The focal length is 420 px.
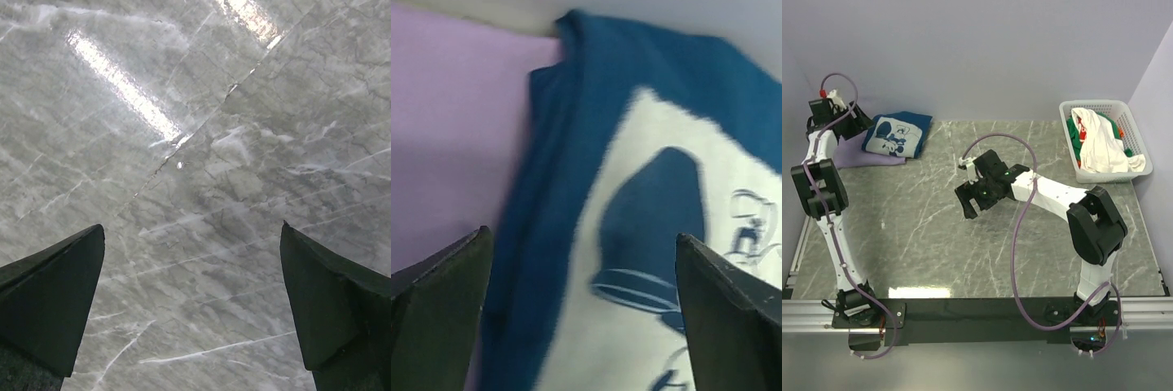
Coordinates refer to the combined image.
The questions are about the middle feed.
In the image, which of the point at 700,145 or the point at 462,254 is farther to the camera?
the point at 700,145

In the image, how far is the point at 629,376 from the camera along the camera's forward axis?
190mm

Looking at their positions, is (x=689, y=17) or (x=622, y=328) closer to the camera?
(x=622, y=328)

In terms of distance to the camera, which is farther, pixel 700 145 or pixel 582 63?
pixel 700 145

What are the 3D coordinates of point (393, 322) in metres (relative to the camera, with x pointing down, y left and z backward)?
(0.025, 0.038, -0.082)

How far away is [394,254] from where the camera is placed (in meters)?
0.172

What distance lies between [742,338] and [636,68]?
0.141m

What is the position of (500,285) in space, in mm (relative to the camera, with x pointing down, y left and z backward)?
(38, 36, -175)

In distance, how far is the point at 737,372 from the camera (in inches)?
3.25

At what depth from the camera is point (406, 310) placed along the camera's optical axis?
0.086 metres

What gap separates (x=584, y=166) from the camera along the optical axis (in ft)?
0.583

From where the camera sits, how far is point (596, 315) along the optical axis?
18.3 cm

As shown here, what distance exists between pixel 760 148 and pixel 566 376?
0.525 feet

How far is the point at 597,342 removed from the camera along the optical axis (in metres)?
0.183

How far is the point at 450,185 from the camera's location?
0.184 metres

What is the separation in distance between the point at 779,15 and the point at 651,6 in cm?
6.7

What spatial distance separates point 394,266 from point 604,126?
10.5 cm

